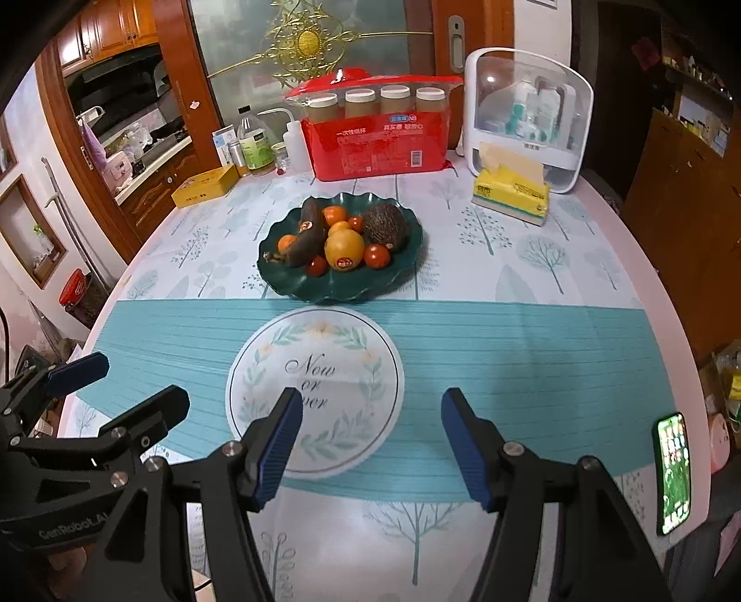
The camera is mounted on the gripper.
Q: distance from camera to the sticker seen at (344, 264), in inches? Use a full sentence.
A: The depth of the sticker seen at (344, 264) is 14.0in.
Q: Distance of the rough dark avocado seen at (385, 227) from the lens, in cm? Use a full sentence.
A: In camera coordinates, the rough dark avocado seen at (385, 227) has a depth of 35.6cm.
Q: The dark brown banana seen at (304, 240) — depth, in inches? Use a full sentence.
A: The dark brown banana seen at (304, 240) has a depth from the camera of 13.7in.
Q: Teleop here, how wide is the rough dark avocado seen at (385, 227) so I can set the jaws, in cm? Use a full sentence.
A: A grasp on the rough dark avocado seen at (385, 227) requires a jaw opening of about 6.0cm.
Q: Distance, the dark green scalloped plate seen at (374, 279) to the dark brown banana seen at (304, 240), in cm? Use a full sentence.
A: Measured in 3D, the distance from the dark green scalloped plate seen at (374, 279) to the dark brown banana seen at (304, 240) is 10.5cm.
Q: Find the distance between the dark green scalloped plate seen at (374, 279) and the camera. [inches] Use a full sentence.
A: The dark green scalloped plate seen at (374, 279) sits 14.2in from the camera.
